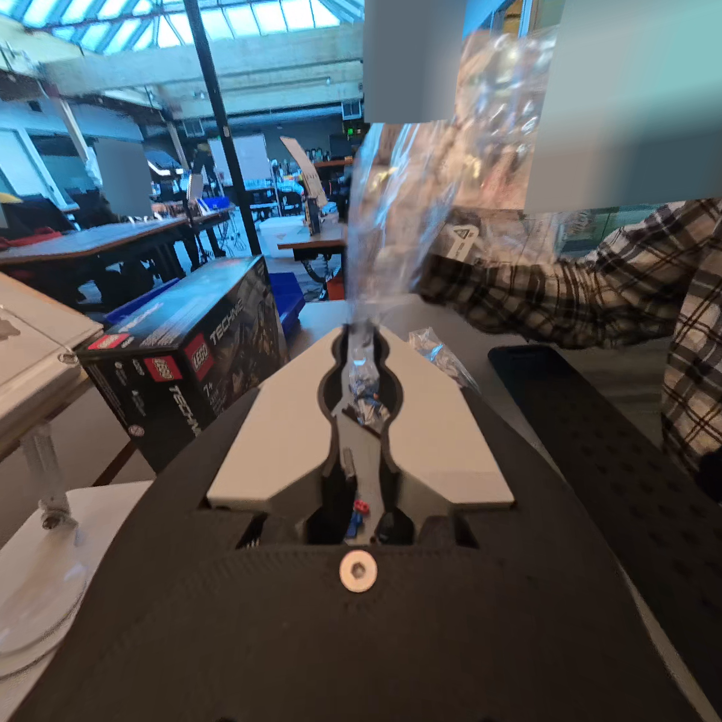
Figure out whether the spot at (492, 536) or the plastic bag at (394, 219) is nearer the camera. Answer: spot at (492, 536)
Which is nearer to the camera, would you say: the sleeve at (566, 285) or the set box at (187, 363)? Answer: set box
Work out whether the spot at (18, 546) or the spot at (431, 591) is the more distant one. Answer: spot at (18, 546)
